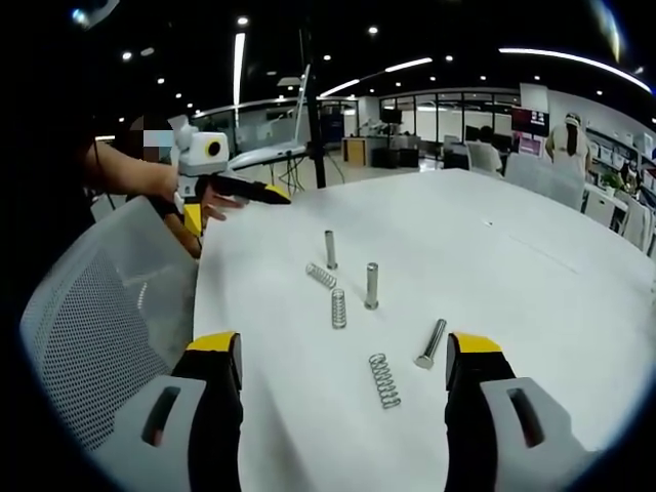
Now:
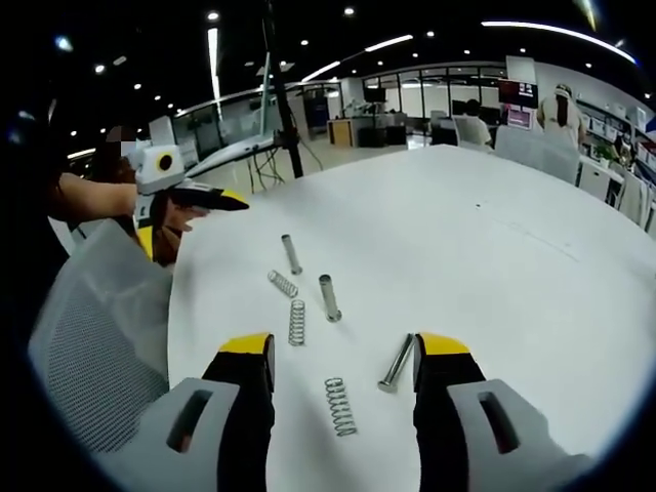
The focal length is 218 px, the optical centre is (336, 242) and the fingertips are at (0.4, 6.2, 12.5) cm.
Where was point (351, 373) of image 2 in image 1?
[391, 351]
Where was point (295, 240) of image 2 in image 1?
[335, 237]
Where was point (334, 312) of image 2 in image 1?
[373, 300]
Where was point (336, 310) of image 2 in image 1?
[375, 298]
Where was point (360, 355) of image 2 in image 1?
[397, 336]
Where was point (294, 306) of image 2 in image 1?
[335, 295]
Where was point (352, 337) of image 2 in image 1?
[389, 322]
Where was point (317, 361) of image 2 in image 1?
[358, 342]
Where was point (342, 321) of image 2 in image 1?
[379, 309]
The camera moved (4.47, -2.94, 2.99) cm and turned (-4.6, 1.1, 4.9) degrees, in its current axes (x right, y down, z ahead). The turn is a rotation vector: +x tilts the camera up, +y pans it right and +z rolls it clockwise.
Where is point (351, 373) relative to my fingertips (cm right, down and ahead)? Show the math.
In image 1: (391, 351)
Lens distortion: too large to triangulate
Estimated depth: about 16.6 cm
Right of the camera: about 1.3 cm
Down from the camera: about 11.5 cm
Offset = (right, down, depth) - fingertips = (1.3, 11.5, 16.6) - (0.4, 6.2, 12.5) = (0.9, 5.3, 4.1) cm
If I closed now, would that point be between the fingertips? no
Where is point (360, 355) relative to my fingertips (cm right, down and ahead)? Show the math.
In image 1: (397, 336)
Lens distortion: small
Corrected for the turn = (397, 336) rotated by (4.6, -1.1, -4.9) degrees = (398, 310)
Shift in y = 310 - 355 = -45 px
Pixels from centre = 310 - 242 = 68 px
Depth = (focal length * move down - pixels from centre * move ahead) / shift = (218 * (-2.94) - 68 * 2.99) / (-45) = (-640.92 - 203.32) / (-45) = -844.24 / (-45) = 18.8 cm
Right of the camera: about 2.3 cm
Down from the camera: about 10.8 cm
Offset = (right, down, depth) - fingertips = (2.3, 10.8, 18.8) - (0.4, 6.2, 12.5) = (1.9, 4.6, 6.3) cm
If I closed now, would that point be between the fingertips? no
